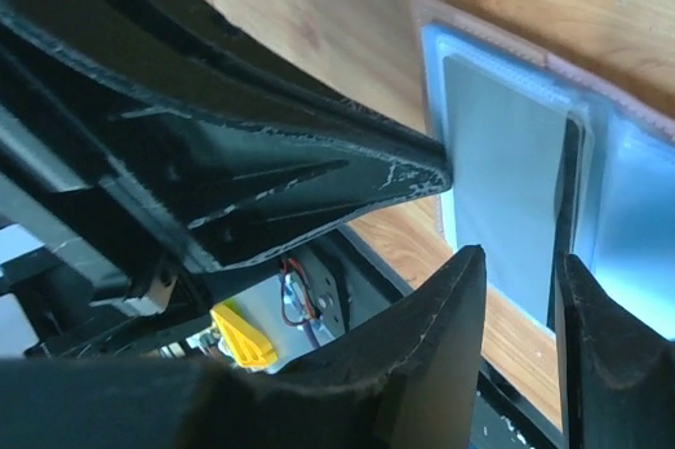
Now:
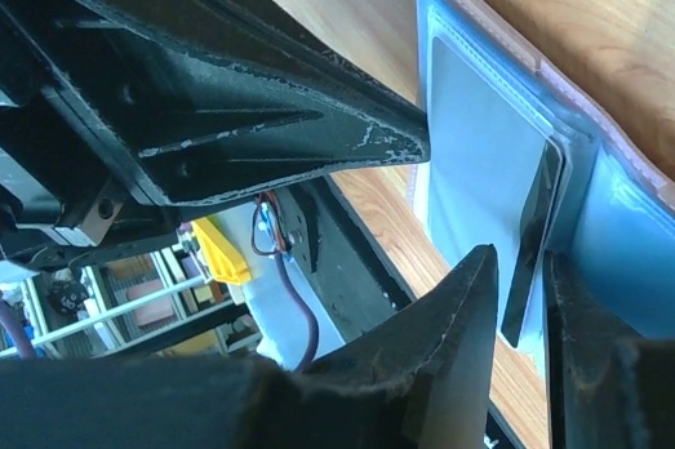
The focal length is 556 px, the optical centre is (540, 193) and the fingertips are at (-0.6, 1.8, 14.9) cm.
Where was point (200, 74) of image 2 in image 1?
[234, 143]
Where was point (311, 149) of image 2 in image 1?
[340, 196]
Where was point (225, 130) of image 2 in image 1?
[262, 191]
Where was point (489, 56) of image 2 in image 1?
[499, 62]
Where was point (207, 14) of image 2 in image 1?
[235, 87]
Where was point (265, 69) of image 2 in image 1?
[292, 127]
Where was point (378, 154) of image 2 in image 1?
[403, 190]
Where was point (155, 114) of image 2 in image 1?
[198, 186]
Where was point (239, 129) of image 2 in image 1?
[275, 188]
